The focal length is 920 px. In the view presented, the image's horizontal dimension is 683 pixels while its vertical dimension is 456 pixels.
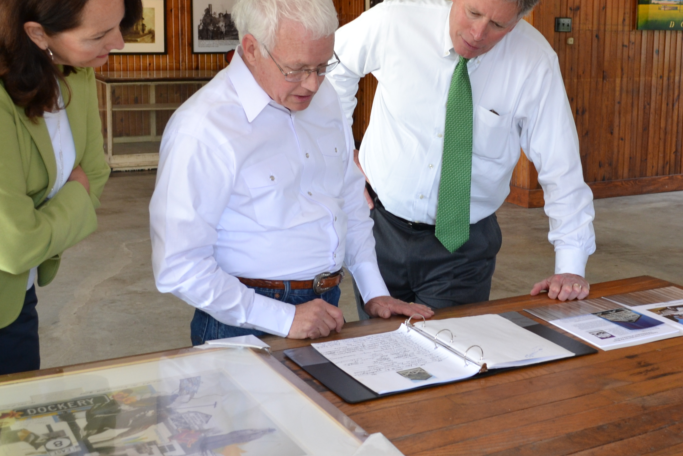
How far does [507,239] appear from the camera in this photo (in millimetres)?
6652

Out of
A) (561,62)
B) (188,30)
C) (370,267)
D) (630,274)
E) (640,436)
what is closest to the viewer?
(640,436)

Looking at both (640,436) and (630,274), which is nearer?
(640,436)

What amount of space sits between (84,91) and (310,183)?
560 mm

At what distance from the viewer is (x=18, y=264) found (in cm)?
185

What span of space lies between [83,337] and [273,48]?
3236mm

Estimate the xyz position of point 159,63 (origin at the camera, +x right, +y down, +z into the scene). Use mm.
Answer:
(-2025, -1846, 10526)

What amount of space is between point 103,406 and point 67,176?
749 millimetres

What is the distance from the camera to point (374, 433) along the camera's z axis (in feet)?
4.64

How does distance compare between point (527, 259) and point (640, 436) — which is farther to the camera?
point (527, 259)

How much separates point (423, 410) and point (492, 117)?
1.19 meters

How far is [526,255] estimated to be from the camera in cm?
620

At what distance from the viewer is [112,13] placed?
190cm

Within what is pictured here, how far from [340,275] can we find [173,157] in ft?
1.67

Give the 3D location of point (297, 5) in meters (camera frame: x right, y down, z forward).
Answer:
(-0.09, -0.45, 1.85)

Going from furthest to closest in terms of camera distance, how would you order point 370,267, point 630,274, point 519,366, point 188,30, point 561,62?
point 188,30, point 561,62, point 630,274, point 370,267, point 519,366

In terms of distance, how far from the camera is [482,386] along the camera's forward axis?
5.52 ft

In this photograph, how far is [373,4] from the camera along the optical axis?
34.9 ft

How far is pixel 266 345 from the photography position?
1.82 meters

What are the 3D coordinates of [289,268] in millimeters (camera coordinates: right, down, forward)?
(-113, 88, 2059)

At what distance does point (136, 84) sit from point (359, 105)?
2.65 meters

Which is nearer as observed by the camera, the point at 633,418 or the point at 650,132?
the point at 633,418

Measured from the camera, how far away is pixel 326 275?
213 centimetres
